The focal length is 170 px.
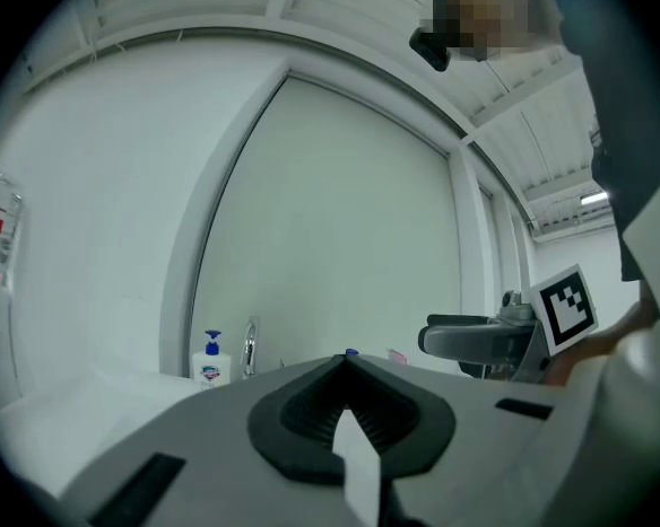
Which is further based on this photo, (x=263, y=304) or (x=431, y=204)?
(x=431, y=204)

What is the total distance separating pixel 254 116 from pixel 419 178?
3.479 ft

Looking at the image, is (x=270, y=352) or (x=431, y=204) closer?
(x=270, y=352)

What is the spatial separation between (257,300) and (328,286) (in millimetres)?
267

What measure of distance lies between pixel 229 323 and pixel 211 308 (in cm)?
7.8

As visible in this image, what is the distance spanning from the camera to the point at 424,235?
91.9cm

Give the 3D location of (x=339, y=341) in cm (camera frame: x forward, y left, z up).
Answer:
(63.3, -3.6, -30.7)

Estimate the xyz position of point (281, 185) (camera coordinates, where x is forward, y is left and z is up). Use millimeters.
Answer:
(663, 201, 323)

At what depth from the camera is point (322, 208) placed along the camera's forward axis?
2.330 feet

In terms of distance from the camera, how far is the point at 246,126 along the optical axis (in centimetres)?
60.8

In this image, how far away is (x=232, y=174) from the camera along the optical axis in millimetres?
598

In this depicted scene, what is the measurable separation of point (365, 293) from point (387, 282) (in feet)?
0.427

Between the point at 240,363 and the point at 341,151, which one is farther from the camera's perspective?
the point at 341,151

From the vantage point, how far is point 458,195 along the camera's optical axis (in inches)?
44.73

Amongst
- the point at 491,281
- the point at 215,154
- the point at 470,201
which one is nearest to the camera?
the point at 215,154

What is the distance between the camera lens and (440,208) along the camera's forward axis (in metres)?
1.043

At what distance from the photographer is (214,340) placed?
1.088ft

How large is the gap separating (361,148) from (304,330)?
0.987 metres

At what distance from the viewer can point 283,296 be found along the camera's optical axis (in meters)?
0.592

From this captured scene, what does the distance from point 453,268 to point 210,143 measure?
1410 mm

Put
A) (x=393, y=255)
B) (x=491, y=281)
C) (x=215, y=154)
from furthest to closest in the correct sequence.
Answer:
(x=491, y=281), (x=393, y=255), (x=215, y=154)

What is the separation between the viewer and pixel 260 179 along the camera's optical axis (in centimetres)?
63.6

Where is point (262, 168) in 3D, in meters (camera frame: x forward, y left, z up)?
(0.646, 0.286, 0.399)
